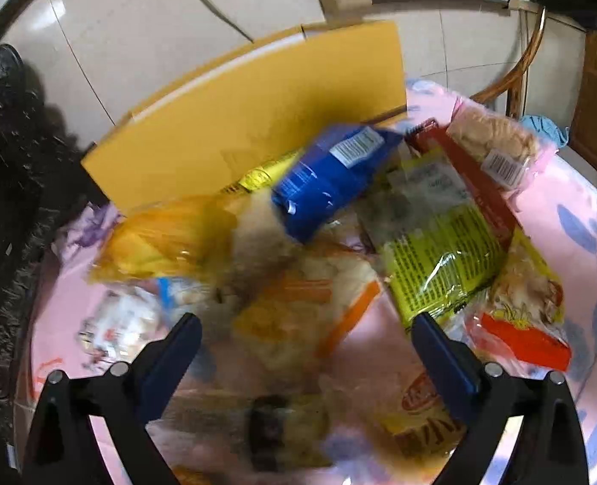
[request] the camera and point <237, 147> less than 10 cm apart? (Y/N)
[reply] N
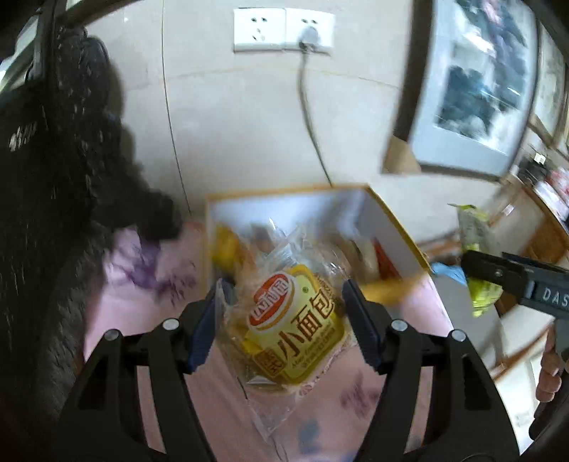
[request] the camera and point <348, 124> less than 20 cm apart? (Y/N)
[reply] N
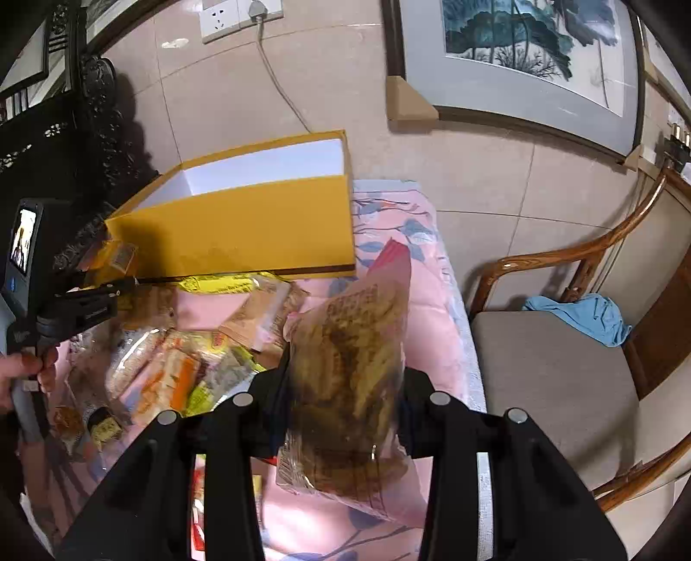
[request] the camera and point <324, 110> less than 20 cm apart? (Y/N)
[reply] N
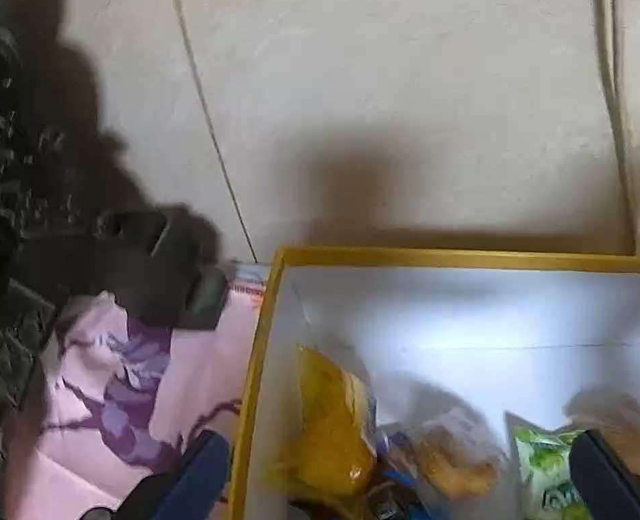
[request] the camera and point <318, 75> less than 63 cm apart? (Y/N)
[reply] Y
